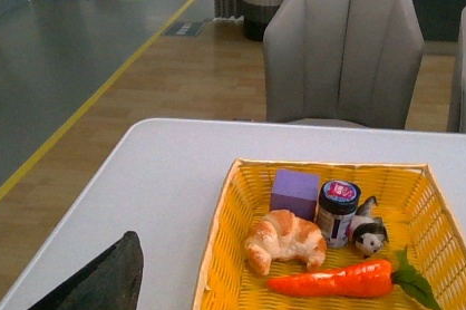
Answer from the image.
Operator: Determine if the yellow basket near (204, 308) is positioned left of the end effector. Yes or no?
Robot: Yes
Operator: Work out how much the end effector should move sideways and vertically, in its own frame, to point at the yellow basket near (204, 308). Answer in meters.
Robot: The gripper should go 0.074m left and 0.253m down.
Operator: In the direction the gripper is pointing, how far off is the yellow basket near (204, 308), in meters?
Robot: About 0.205m along the axis.
